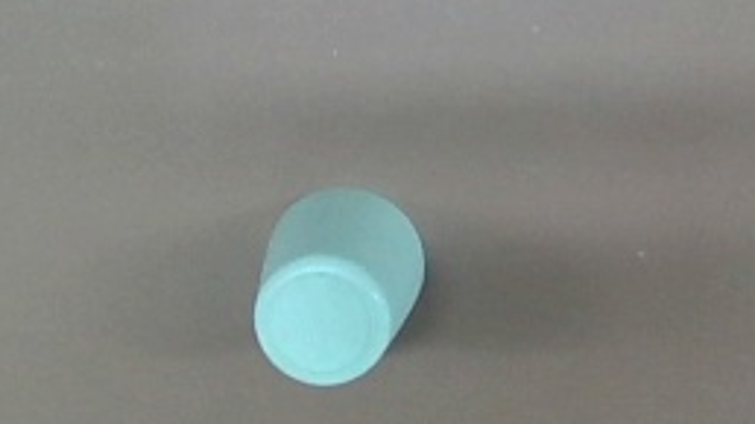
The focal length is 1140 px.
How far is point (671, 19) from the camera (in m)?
0.525
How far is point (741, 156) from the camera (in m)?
0.533
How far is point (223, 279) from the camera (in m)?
0.547
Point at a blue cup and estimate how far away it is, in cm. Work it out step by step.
Pixel: (346, 261)
Edge pixels: (266, 252), (402, 320)
Span in the image = sqrt((402 - 266)^2 + (320 - 252)^2) = 152 px
Real span ≈ 6.5 cm
Depth = focal length * real span / span in the image = 1140 * 6.5 / 152 = 48.8 cm
